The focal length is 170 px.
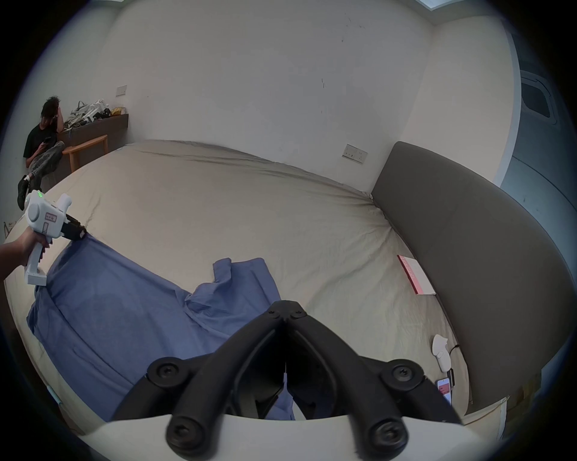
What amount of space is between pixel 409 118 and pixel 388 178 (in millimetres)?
538

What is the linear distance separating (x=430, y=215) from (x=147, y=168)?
1414 mm

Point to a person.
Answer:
(41, 146)

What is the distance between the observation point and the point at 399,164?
3.033ft

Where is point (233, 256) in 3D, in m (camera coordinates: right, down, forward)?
(-0.140, 0.066, 0.412)

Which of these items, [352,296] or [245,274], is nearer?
[245,274]

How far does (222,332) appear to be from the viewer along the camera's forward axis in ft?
0.83

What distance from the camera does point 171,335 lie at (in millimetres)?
217

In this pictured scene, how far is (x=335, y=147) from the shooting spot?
3.587 feet

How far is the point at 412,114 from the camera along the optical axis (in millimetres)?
848

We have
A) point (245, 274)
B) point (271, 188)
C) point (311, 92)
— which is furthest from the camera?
point (311, 92)

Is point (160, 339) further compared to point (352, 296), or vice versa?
point (352, 296)

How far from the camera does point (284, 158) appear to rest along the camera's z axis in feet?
3.80

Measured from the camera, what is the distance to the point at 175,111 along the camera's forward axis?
0.91 meters

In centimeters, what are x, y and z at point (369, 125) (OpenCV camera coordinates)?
(57.0, -75.0, 97.0)

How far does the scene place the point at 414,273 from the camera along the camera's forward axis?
0.58 meters

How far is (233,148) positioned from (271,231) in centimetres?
90.4

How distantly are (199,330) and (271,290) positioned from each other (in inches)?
6.88
